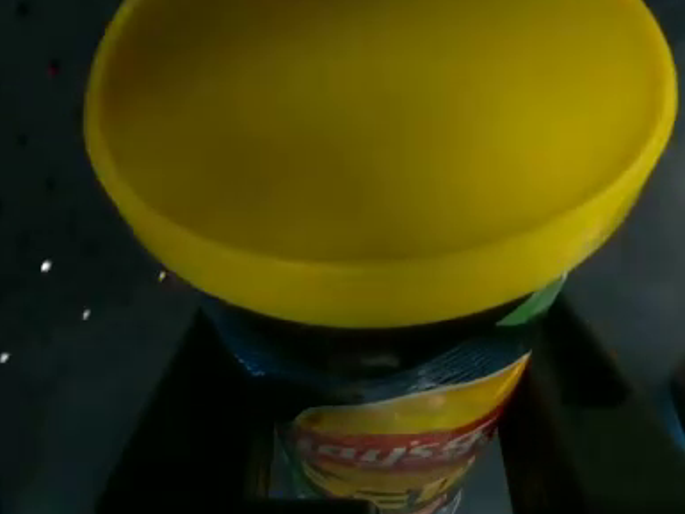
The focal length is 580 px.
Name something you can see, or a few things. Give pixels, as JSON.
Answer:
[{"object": "lid", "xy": [376, 134]}]

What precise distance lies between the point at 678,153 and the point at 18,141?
43.9 cm

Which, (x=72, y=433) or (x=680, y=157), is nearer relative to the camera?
(x=72, y=433)

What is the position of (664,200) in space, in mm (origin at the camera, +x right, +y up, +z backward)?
(225, 40, -410)

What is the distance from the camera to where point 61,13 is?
245 millimetres

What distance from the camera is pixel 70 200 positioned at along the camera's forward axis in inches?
12.03

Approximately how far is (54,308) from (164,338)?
6.9cm

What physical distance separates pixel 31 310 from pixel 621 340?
0.341 meters

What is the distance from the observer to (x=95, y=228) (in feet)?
1.069

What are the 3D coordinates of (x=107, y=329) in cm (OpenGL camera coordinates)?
(-14.8, -4.6, -36.7)

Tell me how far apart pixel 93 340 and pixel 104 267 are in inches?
2.05

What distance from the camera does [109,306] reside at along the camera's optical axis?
362 millimetres

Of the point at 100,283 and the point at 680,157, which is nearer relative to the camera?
the point at 100,283

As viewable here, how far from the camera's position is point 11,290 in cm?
32.0

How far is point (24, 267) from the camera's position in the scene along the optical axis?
31.6cm

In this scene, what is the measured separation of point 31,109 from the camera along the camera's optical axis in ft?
0.867

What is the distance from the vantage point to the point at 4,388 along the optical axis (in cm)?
34.8
